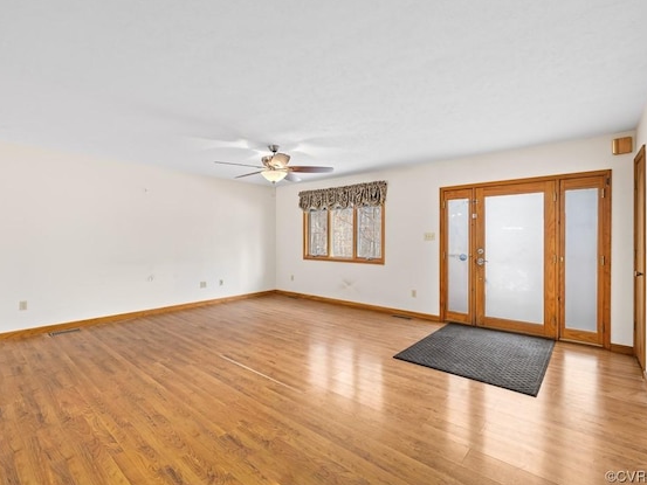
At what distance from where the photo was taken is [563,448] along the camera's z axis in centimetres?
208

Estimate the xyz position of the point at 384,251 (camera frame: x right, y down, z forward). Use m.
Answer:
(1.05, 0.16, 5.77)

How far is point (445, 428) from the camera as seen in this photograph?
225 centimetres

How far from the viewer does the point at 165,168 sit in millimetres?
5445

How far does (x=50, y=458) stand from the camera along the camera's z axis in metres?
1.80

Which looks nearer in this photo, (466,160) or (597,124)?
(597,124)

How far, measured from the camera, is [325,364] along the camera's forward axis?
3340 millimetres

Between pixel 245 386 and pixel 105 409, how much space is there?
3.46ft

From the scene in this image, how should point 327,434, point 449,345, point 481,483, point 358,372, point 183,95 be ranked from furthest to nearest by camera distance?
point 449,345, point 358,372, point 183,95, point 327,434, point 481,483

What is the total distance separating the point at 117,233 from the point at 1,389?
277 cm

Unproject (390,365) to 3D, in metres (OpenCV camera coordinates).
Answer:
(0.67, 1.25, 3.33)

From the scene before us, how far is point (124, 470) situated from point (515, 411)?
264cm

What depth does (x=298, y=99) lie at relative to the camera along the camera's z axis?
2.79 m

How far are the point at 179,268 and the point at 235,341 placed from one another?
2427mm

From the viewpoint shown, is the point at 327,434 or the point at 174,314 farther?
the point at 174,314

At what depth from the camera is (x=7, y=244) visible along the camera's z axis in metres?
3.91

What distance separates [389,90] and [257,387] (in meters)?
2.73

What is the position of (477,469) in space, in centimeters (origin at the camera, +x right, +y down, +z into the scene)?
(86, 127, 187)

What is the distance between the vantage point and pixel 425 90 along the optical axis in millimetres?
2683

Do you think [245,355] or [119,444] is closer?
[119,444]

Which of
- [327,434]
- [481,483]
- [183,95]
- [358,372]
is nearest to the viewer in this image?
[481,483]

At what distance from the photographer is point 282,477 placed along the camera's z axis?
5.72 ft

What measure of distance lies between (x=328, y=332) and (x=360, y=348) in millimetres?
743
